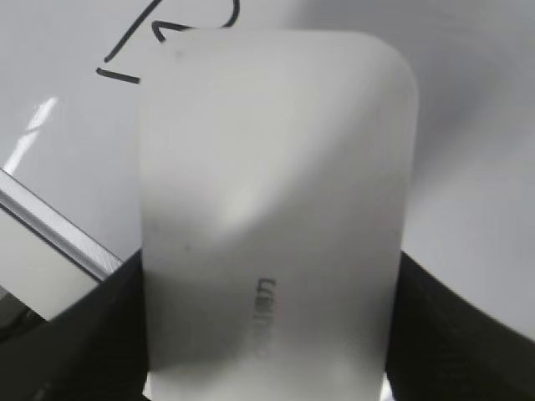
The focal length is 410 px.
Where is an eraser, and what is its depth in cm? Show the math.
Pixel: (276, 210)
Endpoints: (142, 215), (404, 215)
Size in pixels = 404 - 142 = 262 px
True size: about 6.0 cm
Distance = focal length * true size / size in pixels = 410 * 6.0 / 262 = 9.4 cm
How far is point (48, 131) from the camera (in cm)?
25.0
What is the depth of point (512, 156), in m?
0.215
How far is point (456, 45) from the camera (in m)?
0.212
